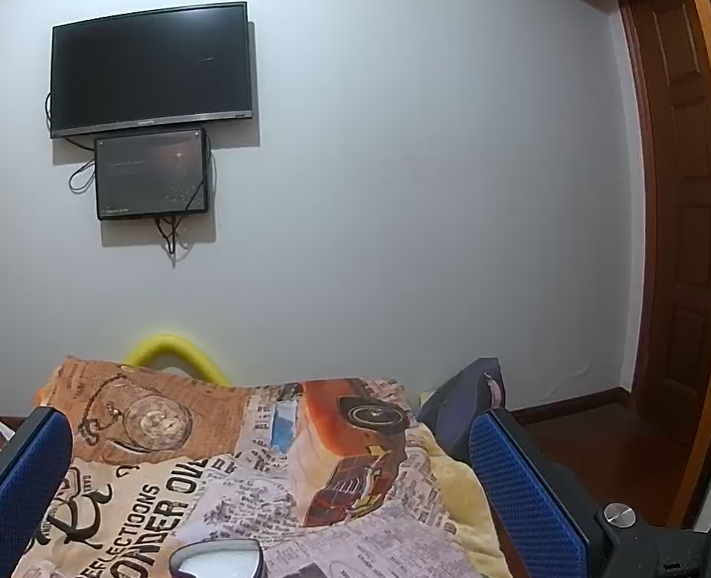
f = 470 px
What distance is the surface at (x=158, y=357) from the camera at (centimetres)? It's roughly 158.5 centimetres from the lens.
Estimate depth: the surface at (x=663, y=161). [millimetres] 1723 millimetres or so.
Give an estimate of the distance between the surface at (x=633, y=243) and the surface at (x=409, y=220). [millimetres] Just about 1179 millimetres.
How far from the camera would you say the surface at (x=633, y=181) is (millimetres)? Maybe 1933 millimetres.
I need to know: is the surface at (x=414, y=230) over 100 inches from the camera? nope
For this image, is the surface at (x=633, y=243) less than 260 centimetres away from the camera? yep
